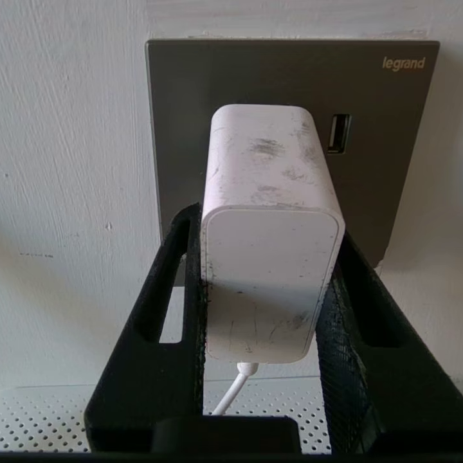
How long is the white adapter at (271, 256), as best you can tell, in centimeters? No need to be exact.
The overall length of the white adapter at (271, 256) works out to 7 centimeters.
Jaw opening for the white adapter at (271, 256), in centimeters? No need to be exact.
The estimated width of the white adapter at (271, 256) is 3 centimeters.
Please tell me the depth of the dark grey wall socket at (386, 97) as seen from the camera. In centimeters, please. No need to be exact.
Looking through the camera, the dark grey wall socket at (386, 97) is about 13 centimeters away.
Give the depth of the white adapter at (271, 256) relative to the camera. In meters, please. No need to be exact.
In this image, the depth of the white adapter at (271, 256) is roughly 0.10 meters.
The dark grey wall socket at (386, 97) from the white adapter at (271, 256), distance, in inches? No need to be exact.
In the real scene, the dark grey wall socket at (386, 97) and the white adapter at (271, 256) are separated by 3 inches, point to point.
